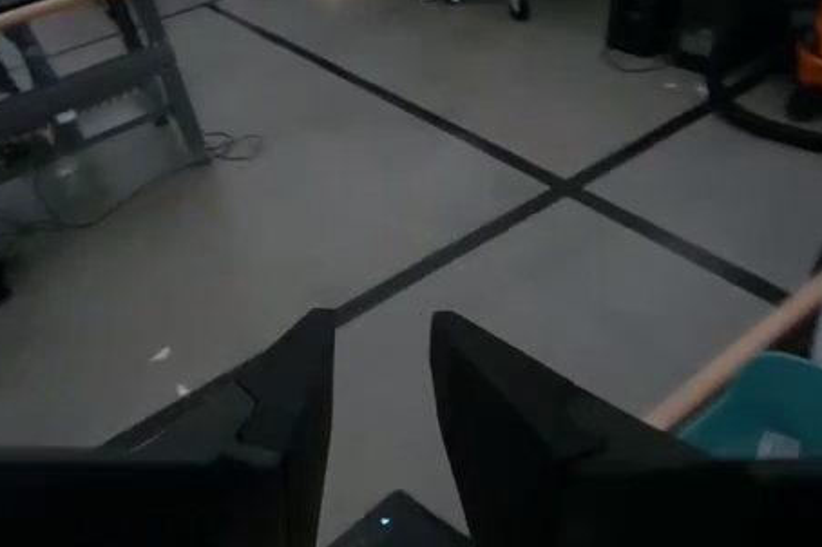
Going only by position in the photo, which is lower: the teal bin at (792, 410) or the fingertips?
the teal bin at (792, 410)

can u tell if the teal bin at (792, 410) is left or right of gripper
right

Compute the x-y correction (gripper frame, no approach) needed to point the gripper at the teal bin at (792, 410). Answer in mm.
309 millimeters to the right, 196 millimeters down

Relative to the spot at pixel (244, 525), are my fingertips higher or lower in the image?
higher

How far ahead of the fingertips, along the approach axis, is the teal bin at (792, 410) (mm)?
approx. 249 millimeters

